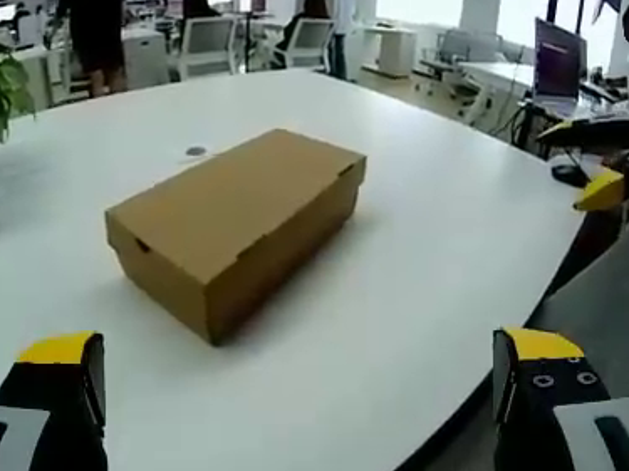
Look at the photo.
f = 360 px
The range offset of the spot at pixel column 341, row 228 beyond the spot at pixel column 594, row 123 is 0.210 metres.
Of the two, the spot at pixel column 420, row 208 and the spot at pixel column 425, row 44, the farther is the spot at pixel column 425, row 44.
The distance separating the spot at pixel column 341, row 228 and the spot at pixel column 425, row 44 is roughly 5.297 metres.
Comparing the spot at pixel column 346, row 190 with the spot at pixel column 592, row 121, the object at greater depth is the spot at pixel column 346, row 190.
